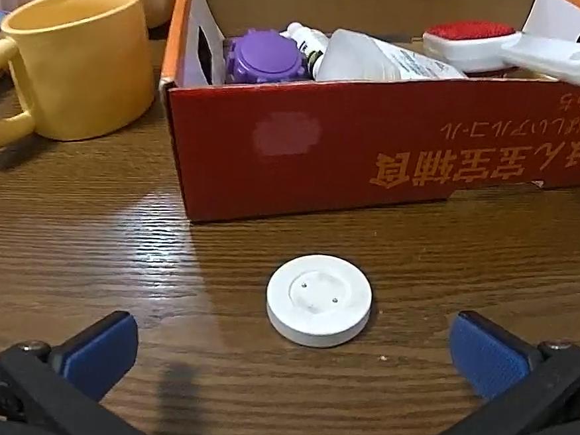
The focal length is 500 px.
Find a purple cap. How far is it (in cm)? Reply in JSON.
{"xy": [262, 58], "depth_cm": 32.2}
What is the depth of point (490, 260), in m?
0.217
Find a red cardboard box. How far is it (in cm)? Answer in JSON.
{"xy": [429, 142], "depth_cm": 22.1}
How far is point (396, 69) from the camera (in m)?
0.231
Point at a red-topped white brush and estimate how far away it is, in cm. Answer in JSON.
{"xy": [522, 50], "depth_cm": 24.9}
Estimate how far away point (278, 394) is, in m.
0.165
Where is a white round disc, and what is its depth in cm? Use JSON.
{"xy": [319, 308], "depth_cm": 18.4}
